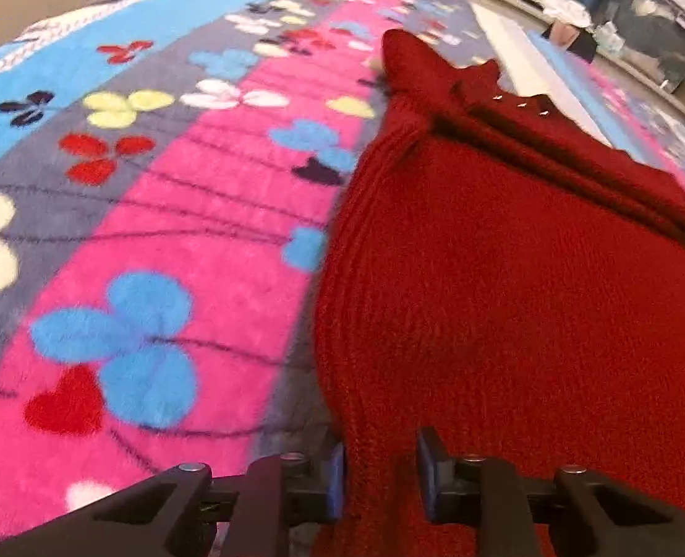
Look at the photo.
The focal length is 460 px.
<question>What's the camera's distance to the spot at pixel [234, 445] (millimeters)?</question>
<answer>The camera sees the spot at pixel [234, 445] at a depth of 164 mm.</answer>
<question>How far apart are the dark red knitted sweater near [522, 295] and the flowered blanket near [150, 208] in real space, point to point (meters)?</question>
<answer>Between the dark red knitted sweater near [522, 295] and the flowered blanket near [150, 208], the distance is 0.216 m.</answer>
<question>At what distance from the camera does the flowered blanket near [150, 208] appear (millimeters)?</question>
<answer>The z-distance from the camera to the flowered blanket near [150, 208] is 230 mm.</answer>
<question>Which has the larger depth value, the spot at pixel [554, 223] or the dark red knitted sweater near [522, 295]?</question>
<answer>Depth comparison of the spot at pixel [554, 223] and the dark red knitted sweater near [522, 295]: the farther is the spot at pixel [554, 223].</answer>
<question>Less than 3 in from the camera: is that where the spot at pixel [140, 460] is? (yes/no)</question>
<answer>No</answer>
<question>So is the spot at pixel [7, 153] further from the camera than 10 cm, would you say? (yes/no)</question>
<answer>Yes</answer>
